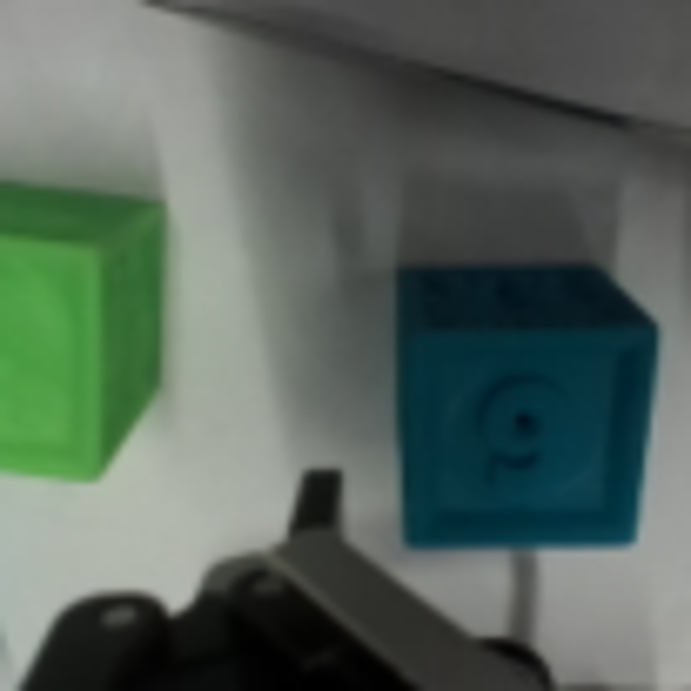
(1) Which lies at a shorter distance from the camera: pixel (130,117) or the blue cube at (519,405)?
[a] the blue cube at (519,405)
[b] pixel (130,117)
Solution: [a] the blue cube at (519,405)
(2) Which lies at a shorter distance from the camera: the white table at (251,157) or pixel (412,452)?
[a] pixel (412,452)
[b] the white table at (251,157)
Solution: [a] pixel (412,452)
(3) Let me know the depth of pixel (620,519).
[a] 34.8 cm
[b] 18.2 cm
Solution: [b] 18.2 cm
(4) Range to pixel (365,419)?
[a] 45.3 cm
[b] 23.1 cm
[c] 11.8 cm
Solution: [b] 23.1 cm
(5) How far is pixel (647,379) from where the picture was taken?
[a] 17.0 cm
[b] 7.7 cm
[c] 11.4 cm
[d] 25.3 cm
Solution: [a] 17.0 cm
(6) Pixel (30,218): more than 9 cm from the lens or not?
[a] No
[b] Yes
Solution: [b] Yes
